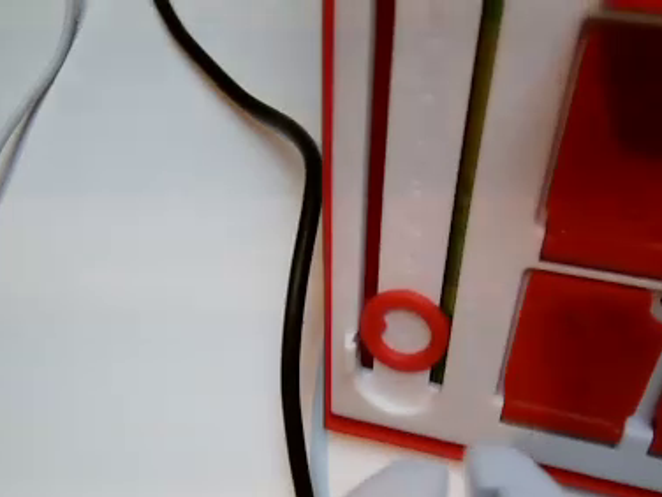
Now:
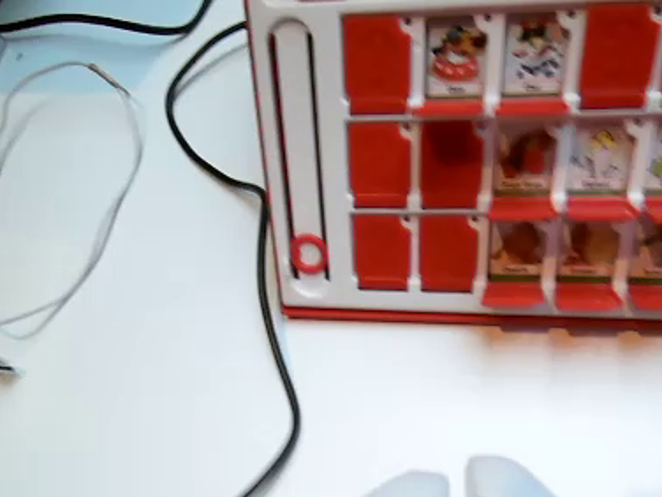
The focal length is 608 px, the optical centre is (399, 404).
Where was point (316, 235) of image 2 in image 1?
[427, 297]
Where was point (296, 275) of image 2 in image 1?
[368, 366]
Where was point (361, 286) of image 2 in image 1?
[507, 416]
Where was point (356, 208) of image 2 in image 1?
[548, 263]
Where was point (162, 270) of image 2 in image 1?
[100, 274]
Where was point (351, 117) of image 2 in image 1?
[615, 14]
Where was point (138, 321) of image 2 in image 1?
[45, 375]
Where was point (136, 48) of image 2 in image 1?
out of view
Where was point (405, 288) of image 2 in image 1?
[613, 441]
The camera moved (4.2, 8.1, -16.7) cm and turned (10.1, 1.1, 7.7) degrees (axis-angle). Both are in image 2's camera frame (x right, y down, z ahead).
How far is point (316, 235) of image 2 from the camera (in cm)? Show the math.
Same point in image 1: (427, 297)
Lens distortion: small
Without the rotation = (427, 297) rotated by (-10.1, -1.1, -7.7) degrees = (408, 403)
Disparity in y = 403 − 235 = 168 px
Pixels from centre = 403 − 404 = -1 px
Depth = (focal length × move down − pixels from centre × move ahead) / disparity = (608 × 8.1 − (-1) × (-16.7)) / 168 = (4924.8 − 16.7) / 168 = 4908.1 / 168 = 29.2 cm
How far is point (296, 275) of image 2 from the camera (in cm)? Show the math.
Same point in image 1: (368, 366)
Lens distortion: small
Without the rotation = (368, 366) rotated by (-10.1, -1.1, -7.7) degrees = (358, 479)
Disparity in y = 479 − 275 = 204 px
Pixels from centre = 479 − 404 = 75 px
Depth = (focal length × move down − pixels from centre × move ahead) / disparity = (608 × 8.1 − 75 × (-16.7)) / 204 = (4924.8 − (-1252.5)) / 204 = 6177.3 / 204 = 30.3 cm
